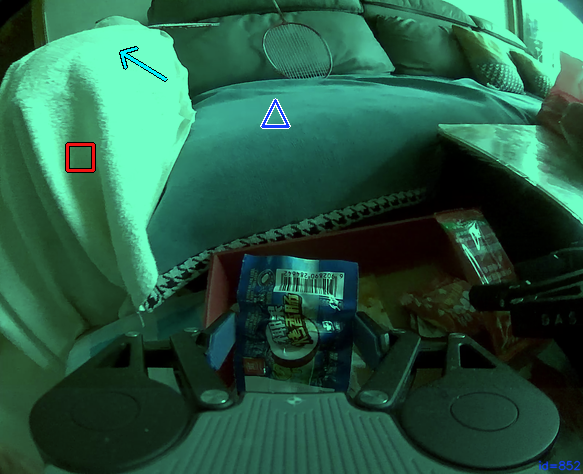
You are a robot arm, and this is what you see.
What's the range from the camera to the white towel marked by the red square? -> 6.5 in
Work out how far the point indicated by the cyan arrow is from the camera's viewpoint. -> 7.2 in
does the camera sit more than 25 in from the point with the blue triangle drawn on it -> nope
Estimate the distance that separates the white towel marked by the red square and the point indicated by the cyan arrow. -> 5.2 in
